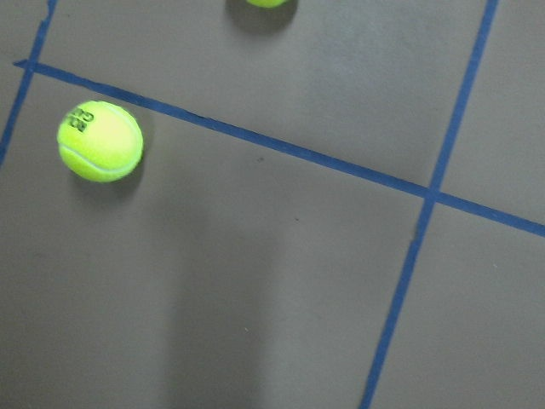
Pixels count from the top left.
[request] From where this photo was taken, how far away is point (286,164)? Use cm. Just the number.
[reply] 37
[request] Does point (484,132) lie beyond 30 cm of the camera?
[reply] yes
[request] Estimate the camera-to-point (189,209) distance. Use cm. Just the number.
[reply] 37
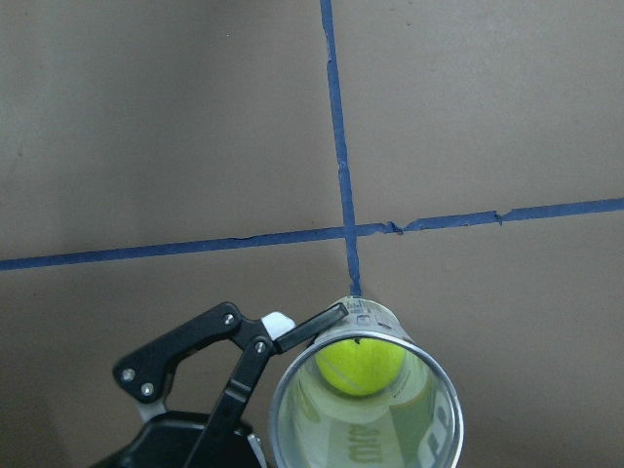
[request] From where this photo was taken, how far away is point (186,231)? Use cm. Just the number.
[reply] 42
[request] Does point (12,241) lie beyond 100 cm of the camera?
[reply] no
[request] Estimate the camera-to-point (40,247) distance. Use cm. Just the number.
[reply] 44
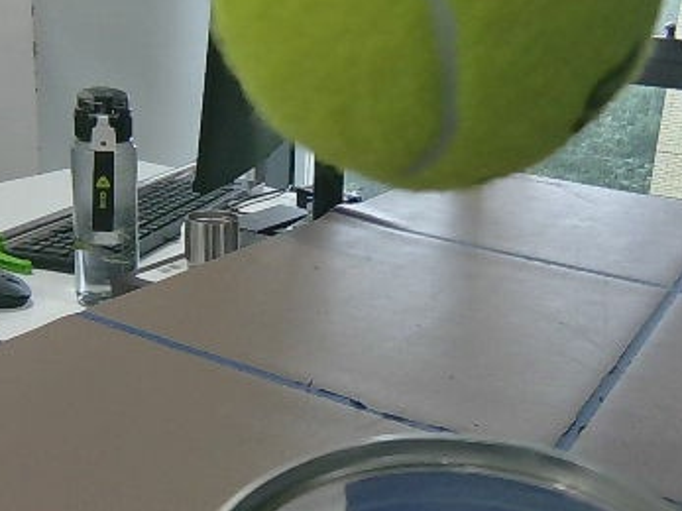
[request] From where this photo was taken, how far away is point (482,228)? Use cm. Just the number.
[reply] 109
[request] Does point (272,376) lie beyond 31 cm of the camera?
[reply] yes
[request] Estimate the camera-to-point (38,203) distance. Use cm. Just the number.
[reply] 147
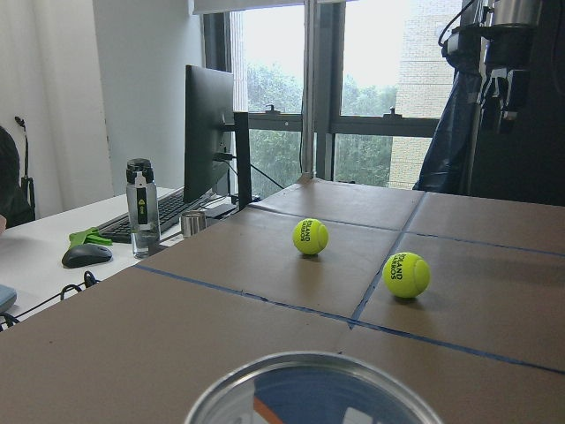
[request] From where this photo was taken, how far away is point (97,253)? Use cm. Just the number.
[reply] 101
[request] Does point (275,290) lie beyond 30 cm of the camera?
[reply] yes
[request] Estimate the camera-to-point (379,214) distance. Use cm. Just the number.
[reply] 106
